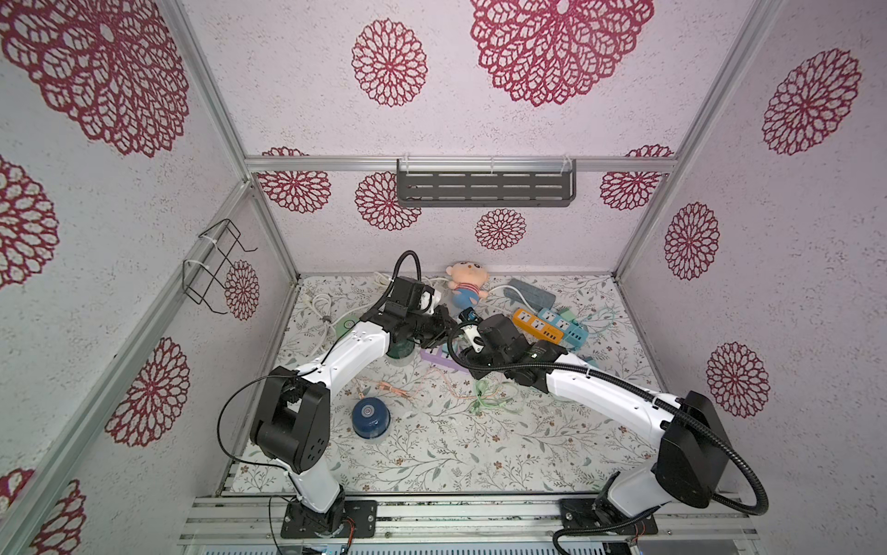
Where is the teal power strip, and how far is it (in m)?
(575, 334), 1.042 m
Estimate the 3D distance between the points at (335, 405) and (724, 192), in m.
1.111
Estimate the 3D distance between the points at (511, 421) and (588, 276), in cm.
64.0
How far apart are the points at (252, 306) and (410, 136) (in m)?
0.668
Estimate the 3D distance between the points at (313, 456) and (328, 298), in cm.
73.8
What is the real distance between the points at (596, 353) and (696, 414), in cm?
57.2
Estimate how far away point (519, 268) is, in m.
1.275
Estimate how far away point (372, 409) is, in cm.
80.2
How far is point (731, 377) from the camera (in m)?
0.810
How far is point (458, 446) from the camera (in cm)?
86.0
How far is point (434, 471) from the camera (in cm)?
82.1
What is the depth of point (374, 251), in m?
1.212
